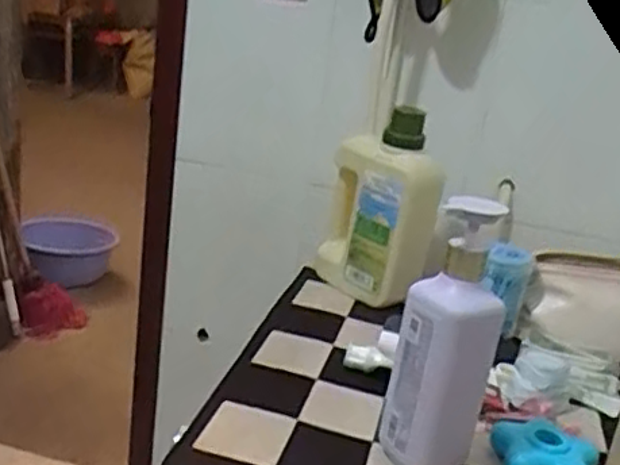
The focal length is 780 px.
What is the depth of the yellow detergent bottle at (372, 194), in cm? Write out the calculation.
Endpoints: (406, 105), (365, 304)
Actual span ≈ 28.9 cm
Span in pixels = √((406 - 365)² + (304 - 105)²) = 203 px
Distance from the camera = focal length × actual span / span in pixels = 780 × 28.9 / 203 = 111.0 cm
